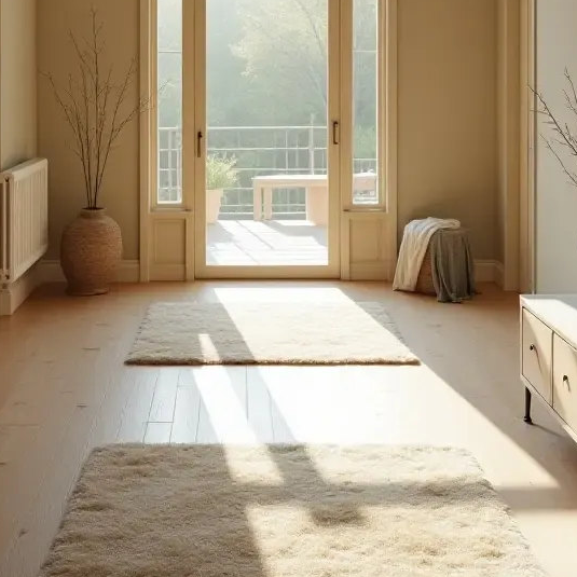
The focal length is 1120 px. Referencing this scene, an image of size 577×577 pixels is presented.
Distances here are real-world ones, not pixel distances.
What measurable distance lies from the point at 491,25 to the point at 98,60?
2.58 m

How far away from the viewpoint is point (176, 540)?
10.8 ft

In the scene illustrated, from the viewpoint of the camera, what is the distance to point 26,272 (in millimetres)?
6965

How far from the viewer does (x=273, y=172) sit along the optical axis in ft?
24.6

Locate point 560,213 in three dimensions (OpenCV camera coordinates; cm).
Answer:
(139, -39, 575)

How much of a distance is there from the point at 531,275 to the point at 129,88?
2.82 metres

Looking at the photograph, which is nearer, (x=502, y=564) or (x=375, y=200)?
(x=502, y=564)

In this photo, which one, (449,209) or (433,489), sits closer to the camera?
(433,489)

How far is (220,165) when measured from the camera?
24.5 feet

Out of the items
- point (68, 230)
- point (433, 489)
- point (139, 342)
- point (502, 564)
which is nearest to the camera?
point (502, 564)

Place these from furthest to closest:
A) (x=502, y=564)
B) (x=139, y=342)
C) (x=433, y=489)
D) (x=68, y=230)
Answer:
(x=68, y=230)
(x=139, y=342)
(x=433, y=489)
(x=502, y=564)

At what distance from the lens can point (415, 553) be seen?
3.21m

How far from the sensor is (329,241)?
7564 millimetres

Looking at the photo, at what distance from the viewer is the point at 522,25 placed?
6954 millimetres

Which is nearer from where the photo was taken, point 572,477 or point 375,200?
point 572,477

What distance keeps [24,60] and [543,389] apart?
4.08 m

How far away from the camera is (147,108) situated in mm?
7312

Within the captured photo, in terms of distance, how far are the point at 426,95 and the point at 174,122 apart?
1.69 m

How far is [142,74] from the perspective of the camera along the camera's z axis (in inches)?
286

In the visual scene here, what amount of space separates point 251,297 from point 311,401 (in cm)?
225

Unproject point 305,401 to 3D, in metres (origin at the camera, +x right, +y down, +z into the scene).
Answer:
(0.07, 0.47, 4.75)

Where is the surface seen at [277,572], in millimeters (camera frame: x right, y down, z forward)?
(-29, 752, 3078)

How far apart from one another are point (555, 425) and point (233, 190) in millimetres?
3567
